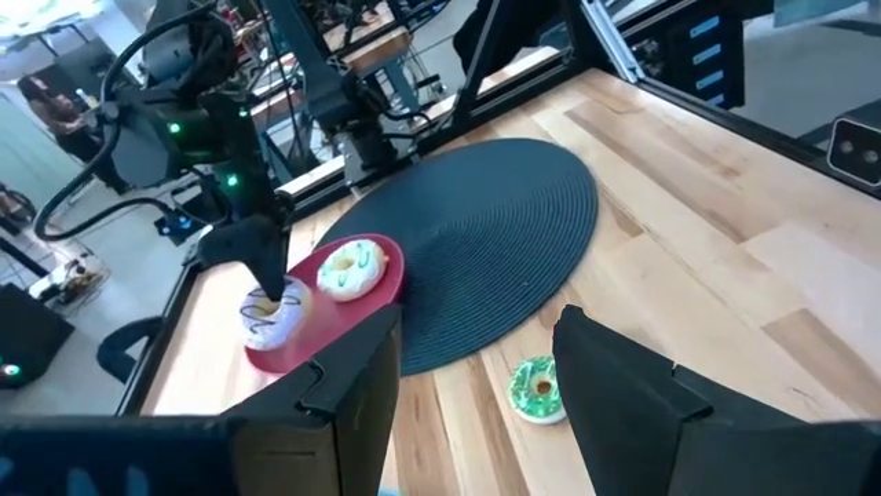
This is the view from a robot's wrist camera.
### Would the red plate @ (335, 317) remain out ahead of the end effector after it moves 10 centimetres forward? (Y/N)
Y

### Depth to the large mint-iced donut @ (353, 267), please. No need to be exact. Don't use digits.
forty-nine centimetres

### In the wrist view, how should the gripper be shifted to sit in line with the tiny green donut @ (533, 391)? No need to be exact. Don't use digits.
right: five centimetres / down: fourteen centimetres

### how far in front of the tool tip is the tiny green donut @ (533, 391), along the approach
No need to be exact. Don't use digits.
sixteen centimetres

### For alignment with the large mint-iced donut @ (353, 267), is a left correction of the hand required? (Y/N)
Y

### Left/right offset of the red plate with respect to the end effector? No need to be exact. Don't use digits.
left: thirteen centimetres

